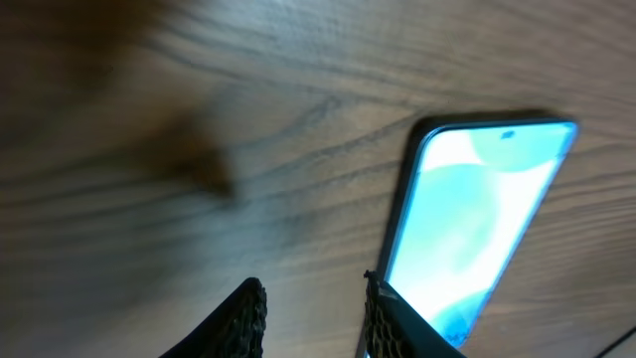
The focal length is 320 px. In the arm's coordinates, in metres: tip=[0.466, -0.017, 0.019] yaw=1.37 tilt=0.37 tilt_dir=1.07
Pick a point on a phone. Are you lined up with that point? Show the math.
Phone: at (484, 158)
Going straight down, the gripper lands at: (285, 223)
Offset right in the image ≈ 0.078 m
Offset up in the image ≈ 0.020 m
Image right, in the arm's axes = (cos(yaw), sin(yaw)) = (cos(1.37), sin(1.37)) = (0.199, 0.980)
Image up, in the arm's axes = (-sin(yaw), cos(yaw)) = (-0.980, 0.199)
Move = offset right × image right + offset up × image up = 0.078 × (0.199, 0.980) + 0.020 × (-0.980, 0.199) = (-0.004, 0.080) m
New position = tip + move = (0.466, -0.017) + (-0.004, 0.080) = (0.462, 0.063) m
Distance to move = √((-0.004)² + 0.080²) = 0.080 m
Lined up (within 0.02 m)? 0.080 ≥ 0.02, so no
